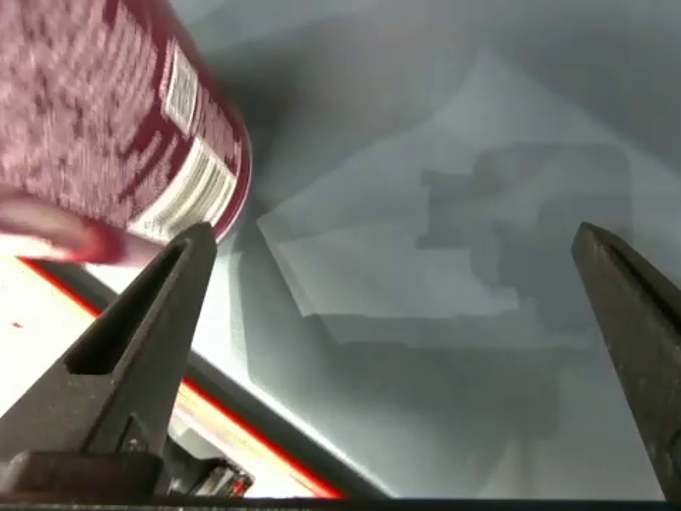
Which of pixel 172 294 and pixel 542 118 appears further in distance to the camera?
pixel 542 118

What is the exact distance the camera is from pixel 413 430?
136mm

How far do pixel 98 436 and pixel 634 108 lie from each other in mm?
173

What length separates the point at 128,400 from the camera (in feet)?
0.25

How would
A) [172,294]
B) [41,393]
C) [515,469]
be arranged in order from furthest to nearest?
1. [515,469]
2. [172,294]
3. [41,393]

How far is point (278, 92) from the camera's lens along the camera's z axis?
152mm

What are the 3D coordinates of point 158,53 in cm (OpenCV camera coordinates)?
(-3.4, -3.8, 8.8)

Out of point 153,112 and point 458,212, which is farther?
point 458,212

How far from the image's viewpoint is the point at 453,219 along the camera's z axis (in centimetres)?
14.5

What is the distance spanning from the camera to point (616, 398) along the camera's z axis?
5.37 inches

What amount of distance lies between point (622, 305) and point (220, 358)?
10.7 cm

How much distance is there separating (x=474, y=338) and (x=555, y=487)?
4.8 cm

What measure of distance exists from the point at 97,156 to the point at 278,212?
0.218 ft

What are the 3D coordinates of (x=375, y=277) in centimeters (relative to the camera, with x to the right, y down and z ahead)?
(1.1, 0.7, 14.3)

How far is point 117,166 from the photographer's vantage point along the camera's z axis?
9.0cm

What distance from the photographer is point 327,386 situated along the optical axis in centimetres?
13.8

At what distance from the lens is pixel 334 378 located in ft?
0.45

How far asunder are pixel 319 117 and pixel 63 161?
8.8 centimetres

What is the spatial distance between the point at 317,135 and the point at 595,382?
115mm

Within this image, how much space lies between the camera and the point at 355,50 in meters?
0.15

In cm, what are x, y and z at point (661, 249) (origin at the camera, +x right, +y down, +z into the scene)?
(10.2, -0.2, 14.3)

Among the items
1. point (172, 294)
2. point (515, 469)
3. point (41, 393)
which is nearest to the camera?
point (41, 393)
